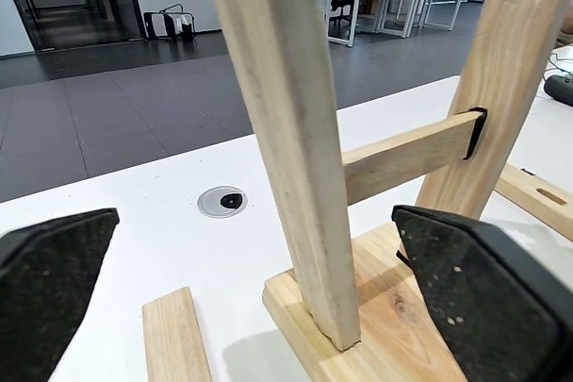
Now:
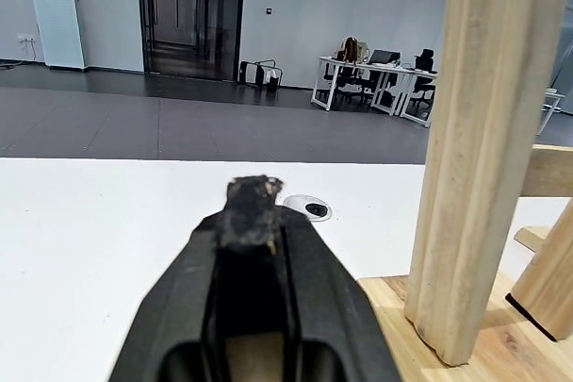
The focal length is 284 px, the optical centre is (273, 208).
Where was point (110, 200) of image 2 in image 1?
hidden
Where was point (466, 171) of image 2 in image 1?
[293, 210]
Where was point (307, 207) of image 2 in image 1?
[222, 200]
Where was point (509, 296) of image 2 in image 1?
[398, 253]
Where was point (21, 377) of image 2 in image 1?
out of view
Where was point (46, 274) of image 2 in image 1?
out of view
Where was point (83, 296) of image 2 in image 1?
out of view
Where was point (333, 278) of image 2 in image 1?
on the gripper
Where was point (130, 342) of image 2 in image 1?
on the gripper
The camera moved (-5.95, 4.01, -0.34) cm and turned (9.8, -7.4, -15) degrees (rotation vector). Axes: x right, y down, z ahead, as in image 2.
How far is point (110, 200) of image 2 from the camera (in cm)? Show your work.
Same point in image 1: hidden, so can't triangulate
Estimated depth: about 28.9 cm
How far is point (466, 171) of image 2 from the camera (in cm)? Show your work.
Same point in image 1: (293, 210)
Lens distortion: small
Corrected for the turn = (293, 210) rotated by (-9.8, 7.4, 15) degrees = (323, 269)
Parallax in x = 323 - 466 = -143 px
Pixels from centre = 323 - 273 = 50 px
Depth = (focal length * move right - pixels from centre * move ahead) / parallax = (284 * (-5.95) - 50 * (-0.34)) / (-143) = (-1689.8 - (-17)) / (-143) = -1672.8 / (-143) = 11.7 cm
